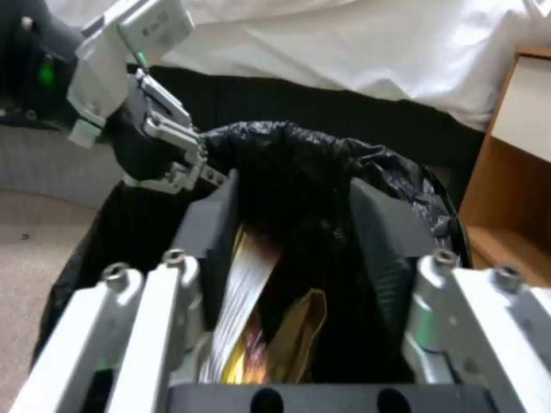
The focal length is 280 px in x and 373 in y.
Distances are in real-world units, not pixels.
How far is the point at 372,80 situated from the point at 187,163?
0.512 m

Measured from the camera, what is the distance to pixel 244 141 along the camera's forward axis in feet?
0.721

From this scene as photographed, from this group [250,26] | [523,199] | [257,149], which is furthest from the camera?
[523,199]

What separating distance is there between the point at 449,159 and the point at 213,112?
61.1 centimetres

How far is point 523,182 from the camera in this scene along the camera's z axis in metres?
0.742

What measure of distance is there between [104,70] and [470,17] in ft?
2.415

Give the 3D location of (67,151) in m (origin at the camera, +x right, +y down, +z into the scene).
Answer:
(-0.459, -0.090, 0.611)

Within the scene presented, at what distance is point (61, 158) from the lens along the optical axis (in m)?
0.615

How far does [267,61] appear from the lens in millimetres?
569

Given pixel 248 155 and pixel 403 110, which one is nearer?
pixel 248 155

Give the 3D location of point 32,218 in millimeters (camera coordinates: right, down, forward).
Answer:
(-561, 22, 640)

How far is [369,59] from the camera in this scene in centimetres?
59.5

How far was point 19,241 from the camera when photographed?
0.575m

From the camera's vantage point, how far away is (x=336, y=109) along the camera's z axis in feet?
2.088

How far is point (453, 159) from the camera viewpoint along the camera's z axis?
2.405 feet

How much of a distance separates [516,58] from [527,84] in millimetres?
56

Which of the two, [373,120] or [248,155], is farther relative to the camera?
[373,120]
